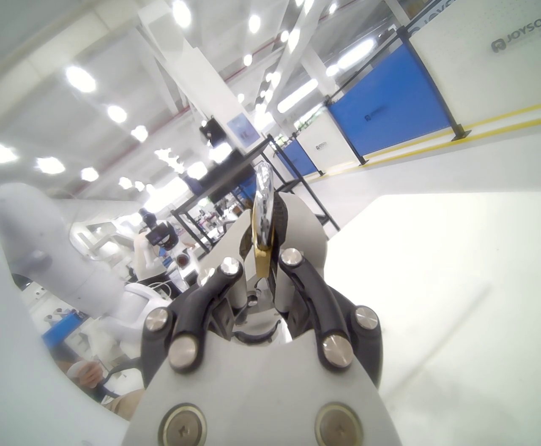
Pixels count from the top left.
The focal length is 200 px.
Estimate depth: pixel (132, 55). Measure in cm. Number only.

313

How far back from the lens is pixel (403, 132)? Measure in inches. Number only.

96

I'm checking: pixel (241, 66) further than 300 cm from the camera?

Yes.

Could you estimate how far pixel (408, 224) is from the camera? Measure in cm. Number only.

51

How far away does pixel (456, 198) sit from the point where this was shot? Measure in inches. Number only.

18

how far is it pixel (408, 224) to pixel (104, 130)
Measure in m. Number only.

5.40

